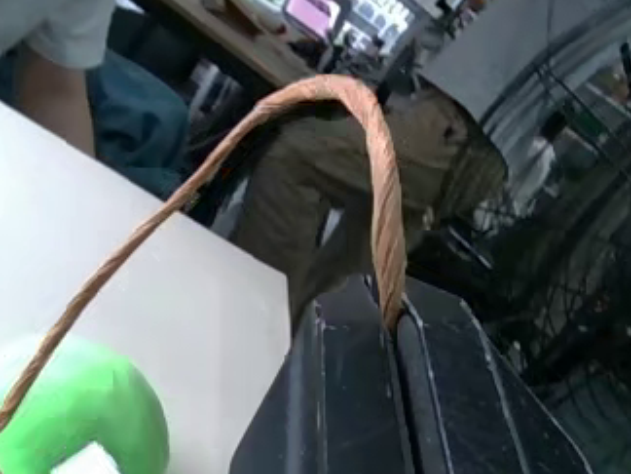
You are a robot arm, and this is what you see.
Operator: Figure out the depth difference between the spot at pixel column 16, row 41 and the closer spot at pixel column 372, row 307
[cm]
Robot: Around 78.1 cm
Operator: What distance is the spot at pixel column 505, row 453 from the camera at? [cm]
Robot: Around 6.3 cm
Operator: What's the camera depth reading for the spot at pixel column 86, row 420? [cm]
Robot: Around 28.0 cm
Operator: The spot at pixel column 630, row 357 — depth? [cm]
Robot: Around 66.9 cm
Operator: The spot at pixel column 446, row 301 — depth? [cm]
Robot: Around 8.2 cm
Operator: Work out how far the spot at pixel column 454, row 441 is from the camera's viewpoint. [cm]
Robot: Around 6.3 cm
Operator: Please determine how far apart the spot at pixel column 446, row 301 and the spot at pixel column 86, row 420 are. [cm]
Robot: Around 22.9 cm
